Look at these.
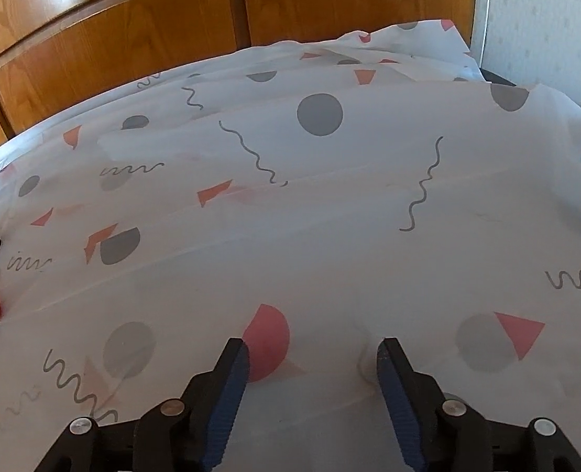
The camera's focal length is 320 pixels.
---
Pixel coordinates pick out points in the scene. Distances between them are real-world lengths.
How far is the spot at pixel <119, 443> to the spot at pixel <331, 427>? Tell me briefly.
They're about 74 millimetres apart.
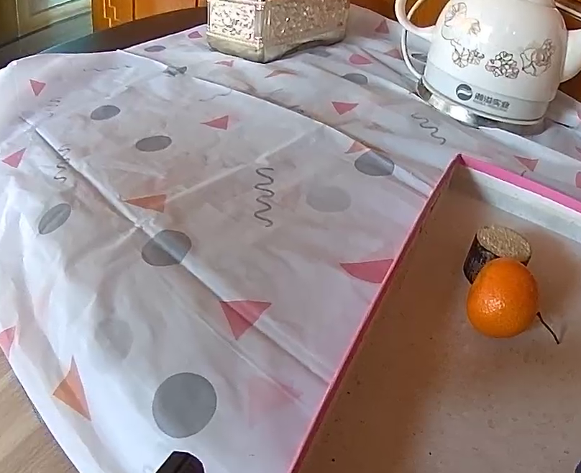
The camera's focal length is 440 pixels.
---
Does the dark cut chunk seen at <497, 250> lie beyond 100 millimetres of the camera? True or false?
true
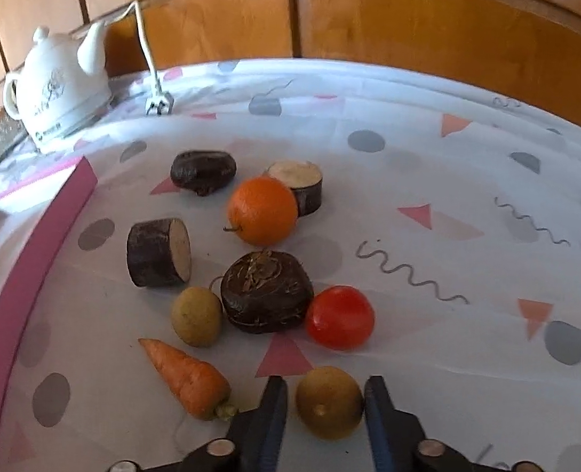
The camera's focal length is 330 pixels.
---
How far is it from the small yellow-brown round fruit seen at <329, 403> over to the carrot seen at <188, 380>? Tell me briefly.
Just about 57 millimetres.
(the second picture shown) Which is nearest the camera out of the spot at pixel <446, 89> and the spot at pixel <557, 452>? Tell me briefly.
Should be the spot at pixel <557, 452>.
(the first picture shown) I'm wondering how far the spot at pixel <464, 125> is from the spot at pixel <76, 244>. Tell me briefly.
It comes to 279 millimetres.
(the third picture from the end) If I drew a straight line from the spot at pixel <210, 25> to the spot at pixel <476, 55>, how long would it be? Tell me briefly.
Close to 442 millimetres.
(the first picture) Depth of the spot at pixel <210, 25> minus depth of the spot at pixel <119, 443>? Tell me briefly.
290 millimetres, approximately.
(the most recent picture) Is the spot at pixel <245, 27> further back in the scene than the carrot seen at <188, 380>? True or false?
true
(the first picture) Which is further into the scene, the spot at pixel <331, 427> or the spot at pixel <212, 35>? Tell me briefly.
Probably the spot at pixel <212, 35>.
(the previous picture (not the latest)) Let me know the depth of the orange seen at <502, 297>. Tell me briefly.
I'd estimate 190 millimetres.
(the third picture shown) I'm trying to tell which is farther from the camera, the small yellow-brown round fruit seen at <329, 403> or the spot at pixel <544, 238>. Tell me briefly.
Probably the spot at pixel <544, 238>.
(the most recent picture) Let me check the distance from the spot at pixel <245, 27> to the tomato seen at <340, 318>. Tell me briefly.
Just about 403 millimetres.
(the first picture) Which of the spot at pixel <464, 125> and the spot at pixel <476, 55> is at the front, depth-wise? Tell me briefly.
The spot at pixel <464, 125>, by the look of it.
